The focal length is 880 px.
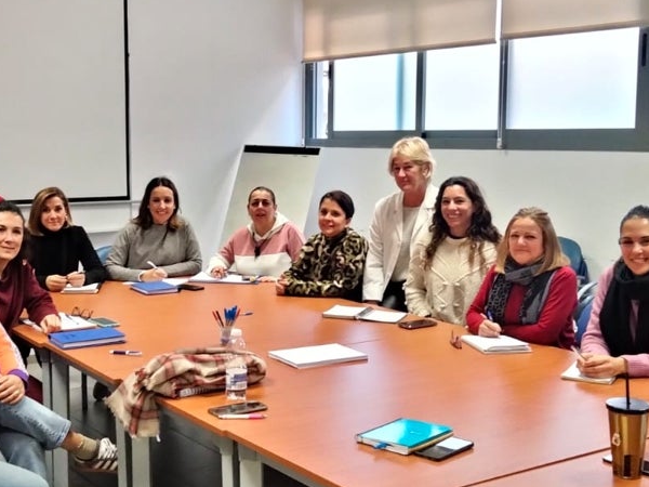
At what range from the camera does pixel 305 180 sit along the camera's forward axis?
6842 millimetres

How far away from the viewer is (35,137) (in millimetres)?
6147

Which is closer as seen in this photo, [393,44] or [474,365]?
[474,365]

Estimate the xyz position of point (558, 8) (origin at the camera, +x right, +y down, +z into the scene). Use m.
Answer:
(1.49, -1.51, 5.66)

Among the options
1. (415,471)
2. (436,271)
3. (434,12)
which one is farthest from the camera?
(434,12)

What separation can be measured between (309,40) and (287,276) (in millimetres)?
3538

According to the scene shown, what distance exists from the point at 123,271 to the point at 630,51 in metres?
3.40

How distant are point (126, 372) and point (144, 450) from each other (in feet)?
0.89

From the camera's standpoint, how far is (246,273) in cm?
509

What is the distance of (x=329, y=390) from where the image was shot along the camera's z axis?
280 centimetres

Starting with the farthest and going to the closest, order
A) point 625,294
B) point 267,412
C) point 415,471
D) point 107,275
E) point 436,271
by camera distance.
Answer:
1. point 107,275
2. point 436,271
3. point 625,294
4. point 267,412
5. point 415,471

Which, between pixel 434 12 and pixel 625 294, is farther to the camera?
pixel 434 12

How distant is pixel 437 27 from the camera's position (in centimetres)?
642

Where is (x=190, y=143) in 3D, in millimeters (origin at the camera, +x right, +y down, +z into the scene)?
(-1084, -811, 7026)

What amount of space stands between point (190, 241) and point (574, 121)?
2675 mm

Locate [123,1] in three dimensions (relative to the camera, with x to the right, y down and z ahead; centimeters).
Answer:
(-152, -183, 648)

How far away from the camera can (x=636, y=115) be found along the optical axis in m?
5.55

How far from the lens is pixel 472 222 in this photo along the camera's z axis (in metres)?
4.02

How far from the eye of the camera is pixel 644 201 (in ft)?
17.7

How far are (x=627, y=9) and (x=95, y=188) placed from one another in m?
3.85

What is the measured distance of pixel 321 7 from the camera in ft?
24.2

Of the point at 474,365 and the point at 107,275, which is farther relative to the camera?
the point at 107,275

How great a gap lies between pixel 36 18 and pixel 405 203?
326 cm
